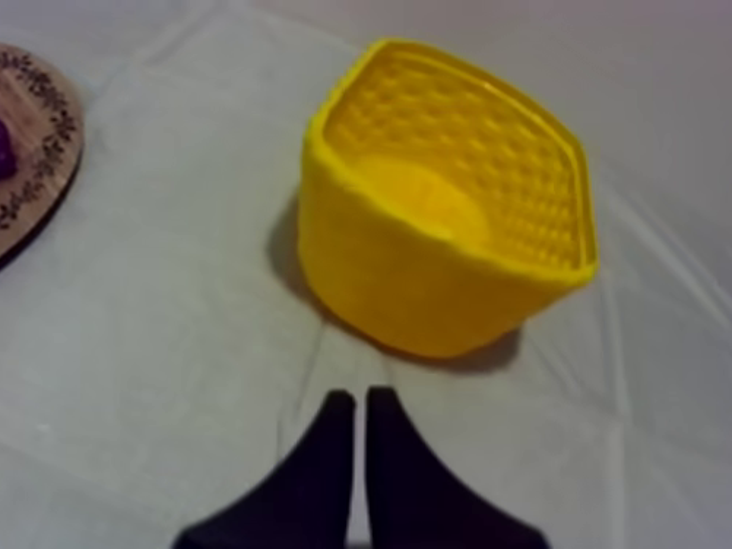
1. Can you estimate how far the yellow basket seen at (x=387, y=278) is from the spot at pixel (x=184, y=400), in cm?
12.4cm.
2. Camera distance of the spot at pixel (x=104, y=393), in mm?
265mm.
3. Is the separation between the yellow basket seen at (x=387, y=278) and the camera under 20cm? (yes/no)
No.
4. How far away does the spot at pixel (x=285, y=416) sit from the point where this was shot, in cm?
29.5cm.
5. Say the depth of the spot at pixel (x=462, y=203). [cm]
46.9cm.
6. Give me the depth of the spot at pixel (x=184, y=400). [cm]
28.0cm.
